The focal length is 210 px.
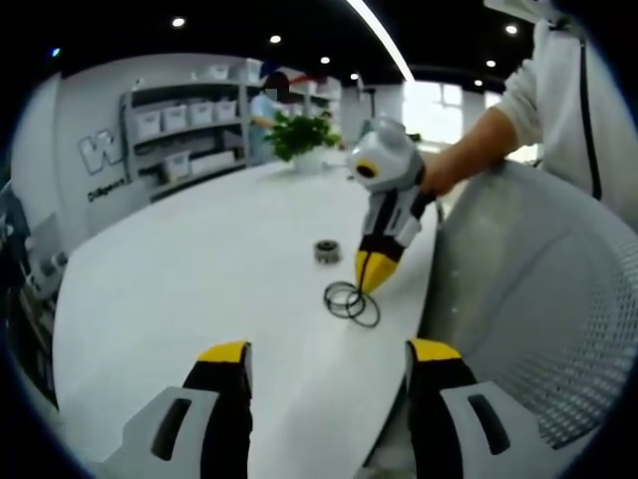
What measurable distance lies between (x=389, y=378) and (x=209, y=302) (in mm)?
230

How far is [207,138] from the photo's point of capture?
235.2cm

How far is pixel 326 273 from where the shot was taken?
0.29 metres

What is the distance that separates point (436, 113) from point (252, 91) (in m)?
4.26

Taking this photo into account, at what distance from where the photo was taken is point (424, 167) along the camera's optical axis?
0.738 feet

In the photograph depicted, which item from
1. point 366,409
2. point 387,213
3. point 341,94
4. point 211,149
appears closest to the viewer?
point 366,409

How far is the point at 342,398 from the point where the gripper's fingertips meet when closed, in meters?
0.07

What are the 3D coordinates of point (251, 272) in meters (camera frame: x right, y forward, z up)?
(-0.109, 0.302, -0.041)

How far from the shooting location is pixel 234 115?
2.06 metres

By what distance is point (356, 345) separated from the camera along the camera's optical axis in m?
0.19

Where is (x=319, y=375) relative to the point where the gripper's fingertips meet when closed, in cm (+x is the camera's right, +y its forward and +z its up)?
(-0.8, 4.8, -5.7)

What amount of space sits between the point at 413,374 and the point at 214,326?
21.7 centimetres

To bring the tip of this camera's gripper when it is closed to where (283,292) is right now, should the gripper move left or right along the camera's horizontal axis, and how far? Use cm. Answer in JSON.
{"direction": "left", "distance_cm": 5.6}

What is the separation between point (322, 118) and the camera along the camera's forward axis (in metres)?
0.89

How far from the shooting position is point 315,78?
346.8 cm

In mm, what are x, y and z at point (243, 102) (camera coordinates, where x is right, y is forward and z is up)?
(-1010, 2066, 1788)

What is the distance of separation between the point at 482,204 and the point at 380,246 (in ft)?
0.74

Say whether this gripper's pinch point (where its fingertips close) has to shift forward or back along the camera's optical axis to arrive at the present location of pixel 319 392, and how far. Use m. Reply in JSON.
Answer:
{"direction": "forward", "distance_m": 0.032}

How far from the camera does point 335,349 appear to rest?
0.19 m

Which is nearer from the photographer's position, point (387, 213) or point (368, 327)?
point (368, 327)

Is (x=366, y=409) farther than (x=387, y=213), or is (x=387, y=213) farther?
(x=387, y=213)

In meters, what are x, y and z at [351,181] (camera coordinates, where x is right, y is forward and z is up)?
(0.105, 0.800, 0.252)

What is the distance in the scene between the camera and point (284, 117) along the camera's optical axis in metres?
0.86

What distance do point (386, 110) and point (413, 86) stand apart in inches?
41.10

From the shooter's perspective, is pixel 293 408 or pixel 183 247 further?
pixel 183 247

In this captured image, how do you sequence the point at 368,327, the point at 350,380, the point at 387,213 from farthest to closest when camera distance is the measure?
the point at 387,213, the point at 368,327, the point at 350,380

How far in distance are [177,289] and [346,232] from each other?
1.037 feet
